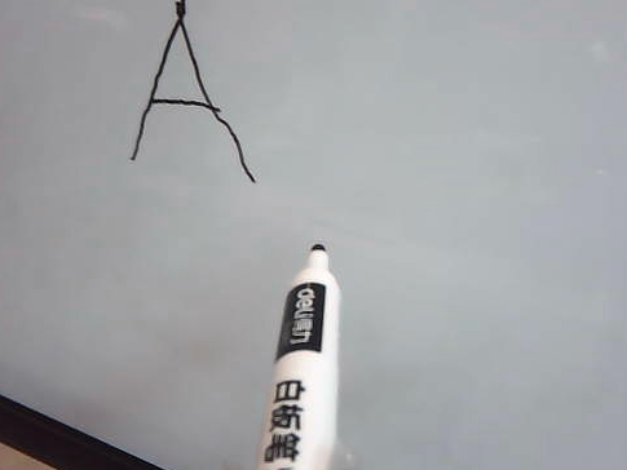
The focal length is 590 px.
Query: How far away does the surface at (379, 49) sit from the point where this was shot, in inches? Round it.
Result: 12 inches
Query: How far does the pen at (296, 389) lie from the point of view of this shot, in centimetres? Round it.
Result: 11 centimetres
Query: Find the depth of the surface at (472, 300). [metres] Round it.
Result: 0.31 metres
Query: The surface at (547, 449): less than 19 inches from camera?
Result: yes
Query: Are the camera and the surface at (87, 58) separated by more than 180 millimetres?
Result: yes
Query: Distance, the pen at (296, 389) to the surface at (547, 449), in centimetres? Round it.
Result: 26 centimetres
